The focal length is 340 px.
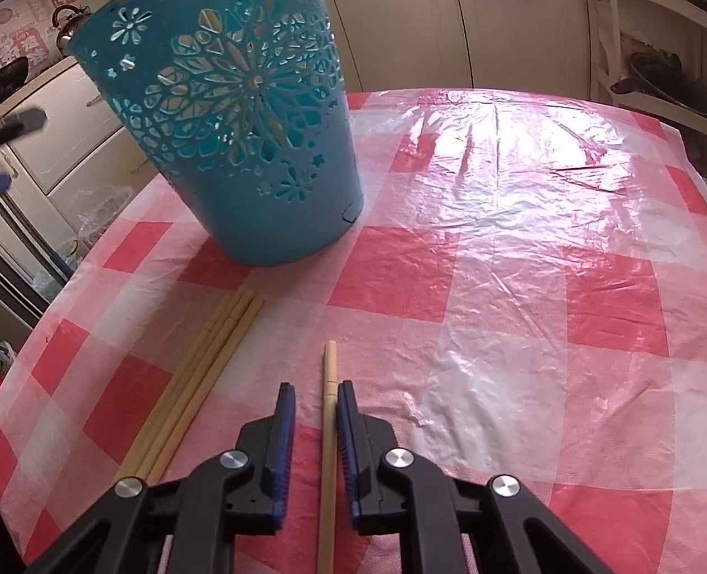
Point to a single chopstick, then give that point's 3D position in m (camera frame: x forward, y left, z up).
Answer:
[326, 473], at (0.109, 0.008, -0.066)

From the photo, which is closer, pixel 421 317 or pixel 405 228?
pixel 421 317

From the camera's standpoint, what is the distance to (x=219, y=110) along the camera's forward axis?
0.374ft

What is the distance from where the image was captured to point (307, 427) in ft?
0.407

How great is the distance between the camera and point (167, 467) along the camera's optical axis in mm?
120

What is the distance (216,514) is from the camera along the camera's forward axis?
0.174ft

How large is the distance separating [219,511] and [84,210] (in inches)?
46.51

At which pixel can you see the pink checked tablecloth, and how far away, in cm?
(513, 283), 14.7 cm

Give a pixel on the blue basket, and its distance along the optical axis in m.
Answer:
[234, 126], 0.122 m

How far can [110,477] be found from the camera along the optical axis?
0.117m

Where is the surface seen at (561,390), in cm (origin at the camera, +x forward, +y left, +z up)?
(10.9, -8.0, -3.7)

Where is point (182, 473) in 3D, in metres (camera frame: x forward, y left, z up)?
(0.117, 0.072, -0.079)

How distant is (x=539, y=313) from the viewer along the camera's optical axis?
13.4 cm

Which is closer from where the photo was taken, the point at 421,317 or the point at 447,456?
the point at 447,456

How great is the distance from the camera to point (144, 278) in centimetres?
21.5

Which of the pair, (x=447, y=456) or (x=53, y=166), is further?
(x=53, y=166)

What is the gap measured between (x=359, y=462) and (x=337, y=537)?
4.9cm

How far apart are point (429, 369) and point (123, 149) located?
1355 mm

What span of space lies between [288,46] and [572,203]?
171 mm

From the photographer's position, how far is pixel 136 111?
0.355 ft
